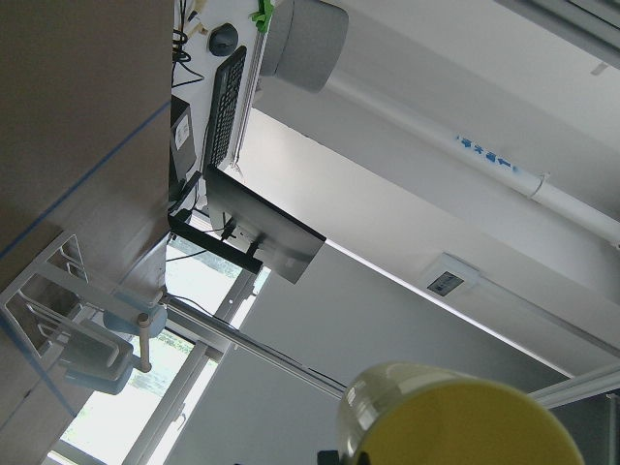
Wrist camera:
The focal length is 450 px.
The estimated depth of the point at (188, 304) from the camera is 4.5ft.
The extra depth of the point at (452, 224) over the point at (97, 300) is 5.9ft.
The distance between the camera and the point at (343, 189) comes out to 8.3ft.
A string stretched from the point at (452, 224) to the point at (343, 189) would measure 2.0ft.
